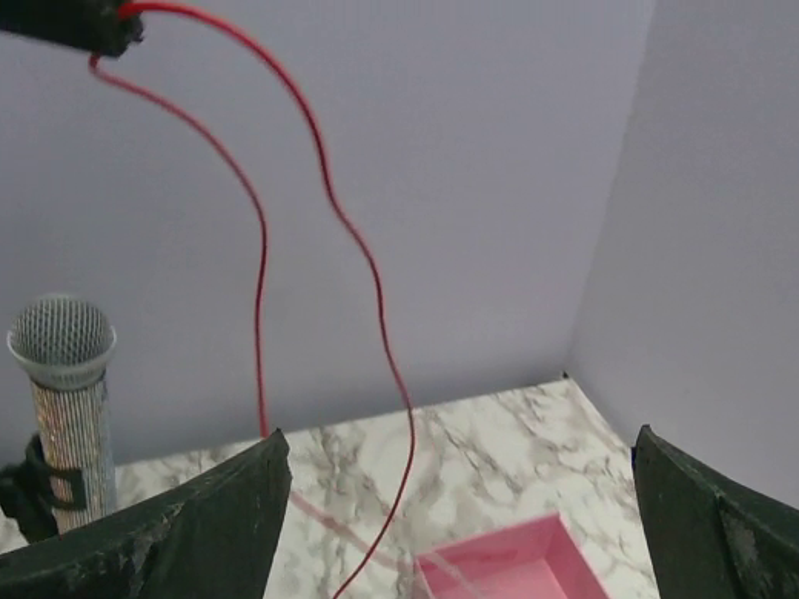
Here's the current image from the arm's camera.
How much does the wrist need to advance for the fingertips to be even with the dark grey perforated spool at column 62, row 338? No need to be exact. It's 15 centimetres.
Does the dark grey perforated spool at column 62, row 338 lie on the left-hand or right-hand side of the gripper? From what I can see, left.
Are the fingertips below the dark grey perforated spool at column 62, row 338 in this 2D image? Yes.
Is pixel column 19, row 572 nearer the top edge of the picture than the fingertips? No.
